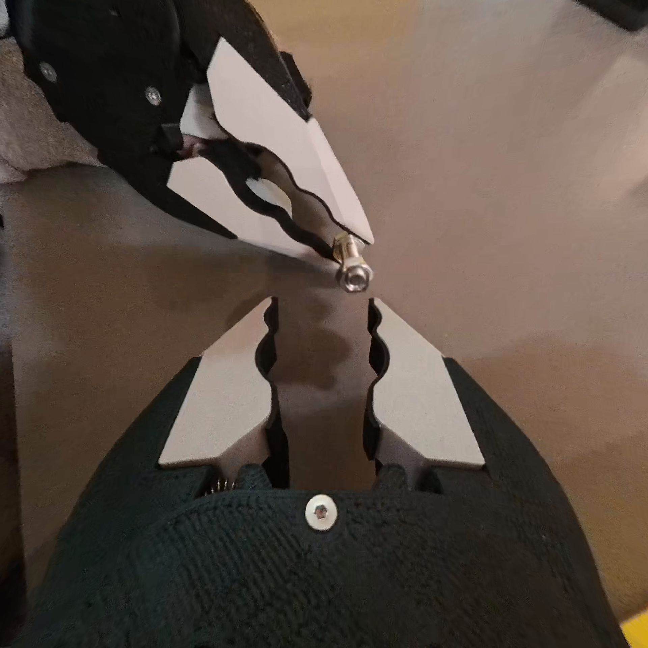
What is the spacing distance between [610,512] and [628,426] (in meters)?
0.052

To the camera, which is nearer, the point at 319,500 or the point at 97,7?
the point at 319,500

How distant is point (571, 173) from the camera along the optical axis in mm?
211

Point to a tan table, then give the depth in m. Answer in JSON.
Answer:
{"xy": [491, 210], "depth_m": 0.198}

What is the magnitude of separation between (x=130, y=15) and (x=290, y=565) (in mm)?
171

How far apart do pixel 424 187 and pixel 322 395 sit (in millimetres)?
164

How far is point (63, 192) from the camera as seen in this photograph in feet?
0.583

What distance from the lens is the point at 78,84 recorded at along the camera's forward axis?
11.1cm

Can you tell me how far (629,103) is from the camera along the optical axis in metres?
0.232

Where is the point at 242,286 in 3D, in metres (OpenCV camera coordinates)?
(-0.051, -0.024, 0.172)

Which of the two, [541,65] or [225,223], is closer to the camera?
[225,223]

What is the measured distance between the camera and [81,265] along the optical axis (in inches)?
6.59

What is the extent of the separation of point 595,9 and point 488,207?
0.833ft

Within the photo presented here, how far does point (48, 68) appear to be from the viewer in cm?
10.9

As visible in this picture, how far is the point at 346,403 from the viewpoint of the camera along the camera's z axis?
159 millimetres

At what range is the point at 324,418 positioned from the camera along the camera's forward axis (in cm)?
15.6

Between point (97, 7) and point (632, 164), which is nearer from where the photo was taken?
point (97, 7)

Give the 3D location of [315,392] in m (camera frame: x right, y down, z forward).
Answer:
(-0.005, 0.040, 0.159)
